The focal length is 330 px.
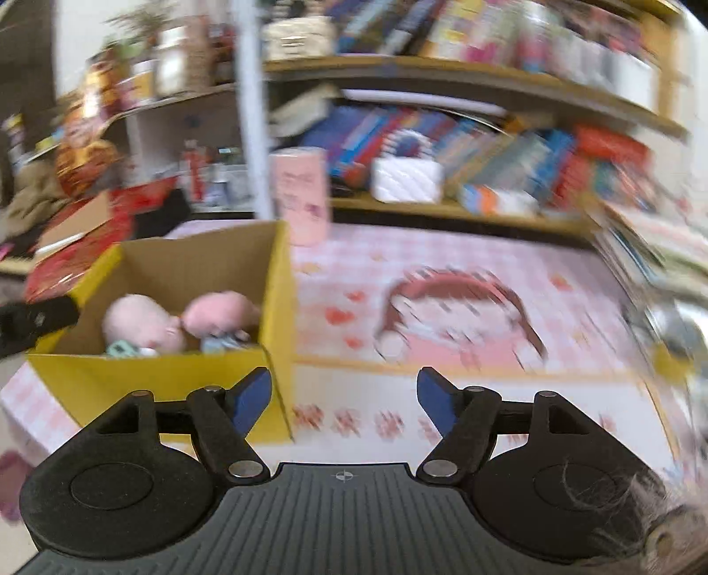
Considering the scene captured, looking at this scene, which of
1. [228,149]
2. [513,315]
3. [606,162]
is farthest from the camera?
[228,149]

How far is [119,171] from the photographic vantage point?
32.12 inches

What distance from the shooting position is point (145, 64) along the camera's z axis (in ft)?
1.890

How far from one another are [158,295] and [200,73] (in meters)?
0.486

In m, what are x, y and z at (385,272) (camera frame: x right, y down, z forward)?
(0.064, -0.031, 0.488)

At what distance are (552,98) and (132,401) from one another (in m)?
0.844

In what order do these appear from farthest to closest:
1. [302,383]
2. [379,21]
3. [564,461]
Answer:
1. [379,21]
2. [302,383]
3. [564,461]

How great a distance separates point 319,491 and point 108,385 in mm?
234

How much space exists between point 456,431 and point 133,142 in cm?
97.3

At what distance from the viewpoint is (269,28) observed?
459 millimetres

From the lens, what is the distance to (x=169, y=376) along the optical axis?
0.649 ft

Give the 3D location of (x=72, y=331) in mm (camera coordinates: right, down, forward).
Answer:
(-280, 40, 258)

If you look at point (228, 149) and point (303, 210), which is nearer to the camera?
point (303, 210)

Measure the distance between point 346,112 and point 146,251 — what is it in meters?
0.473

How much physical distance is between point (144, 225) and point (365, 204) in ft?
1.551

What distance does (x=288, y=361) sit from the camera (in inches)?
11.61

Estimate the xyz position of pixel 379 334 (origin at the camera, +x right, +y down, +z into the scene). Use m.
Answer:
(0.043, 0.047, 0.380)

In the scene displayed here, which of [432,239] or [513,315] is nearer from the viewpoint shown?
[513,315]

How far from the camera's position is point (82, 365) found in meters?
0.189

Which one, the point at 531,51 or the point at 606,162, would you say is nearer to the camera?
the point at 531,51

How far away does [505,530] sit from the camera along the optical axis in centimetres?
3.8

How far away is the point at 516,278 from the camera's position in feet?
1.538

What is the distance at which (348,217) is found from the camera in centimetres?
66.4
